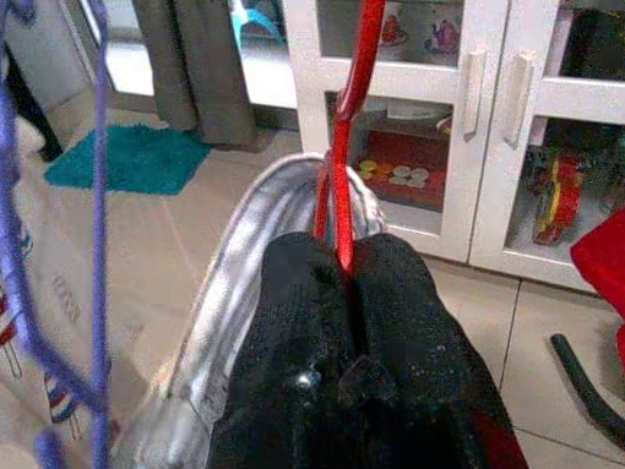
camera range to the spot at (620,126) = 77.3cm
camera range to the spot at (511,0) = 67.1cm
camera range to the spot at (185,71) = 132.4cm
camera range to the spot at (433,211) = 108.3cm
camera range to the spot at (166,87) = 133.2cm
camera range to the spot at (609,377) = 85.6cm
